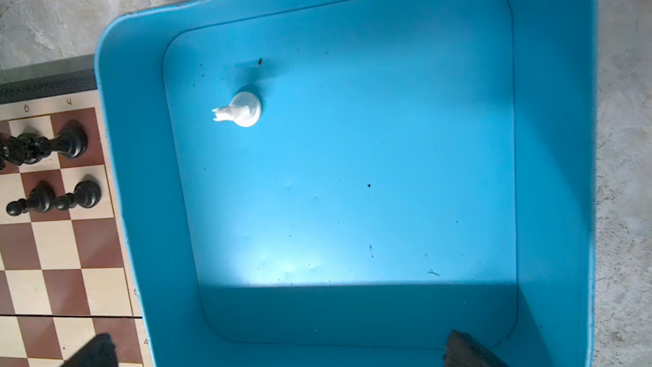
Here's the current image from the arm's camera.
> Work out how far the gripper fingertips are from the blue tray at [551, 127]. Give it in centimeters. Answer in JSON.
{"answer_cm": 13}
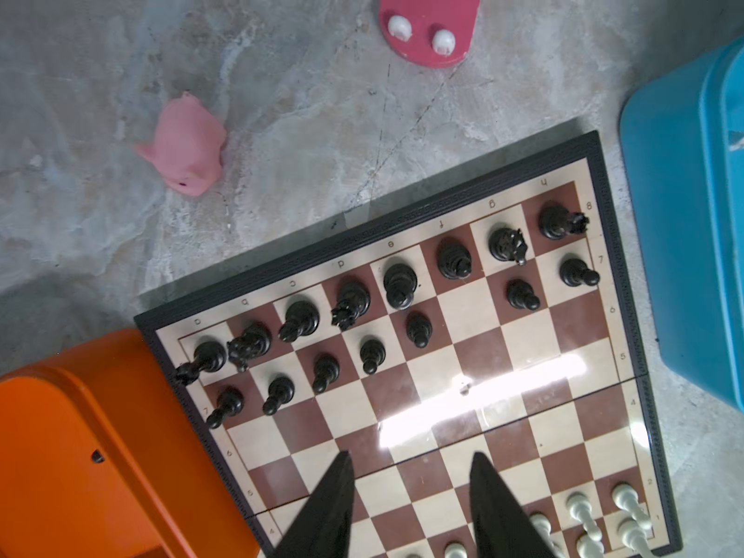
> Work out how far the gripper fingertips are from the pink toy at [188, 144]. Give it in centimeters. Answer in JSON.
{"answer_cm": 18}
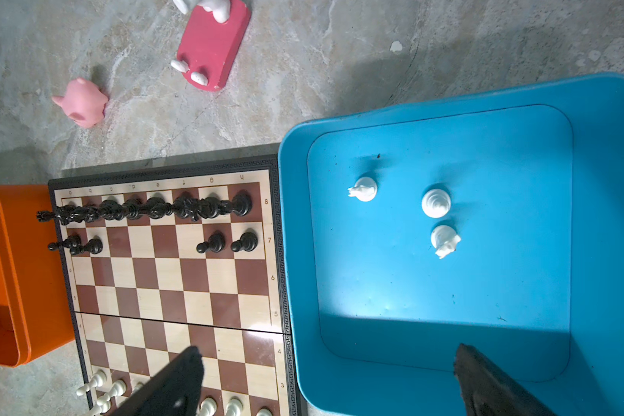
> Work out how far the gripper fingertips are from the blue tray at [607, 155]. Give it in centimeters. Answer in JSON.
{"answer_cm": 18}
